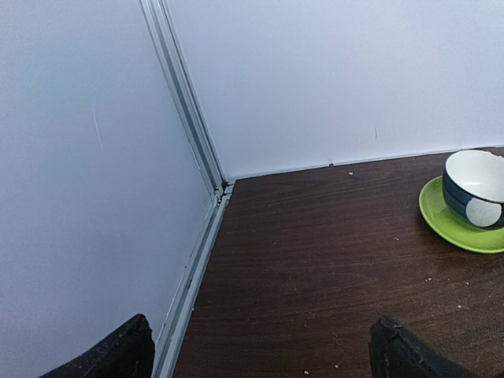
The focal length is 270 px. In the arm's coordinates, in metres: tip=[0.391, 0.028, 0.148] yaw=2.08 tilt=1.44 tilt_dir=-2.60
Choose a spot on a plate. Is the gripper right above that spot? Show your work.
Plate: pixel (468, 238)
Spot straight below the gripper: below the image
Error right in the image: about 0.212 m
Error up in the image: about 0.124 m
Image right, in the arm's axes = (cos(yaw), sin(yaw)) = (cos(2.08), sin(2.08)) = (-0.487, 0.873)
Image up, in the arm's axes = (-sin(yaw), cos(yaw)) = (-0.873, -0.487)
Move = error right * image right + error up * image up = 0.212 * (-0.487, 0.873) + 0.124 * (-0.873, -0.487) = (-0.211, 0.125) m
New position = tip + move = (0.391, 0.028) + (-0.211, 0.125) = (0.180, 0.153) m
Distance to move = sqrt((-0.211)^2 + 0.125^2) = 0.245 m
Lined up (within 0.02 m)? 0.245 >= 0.02, so no
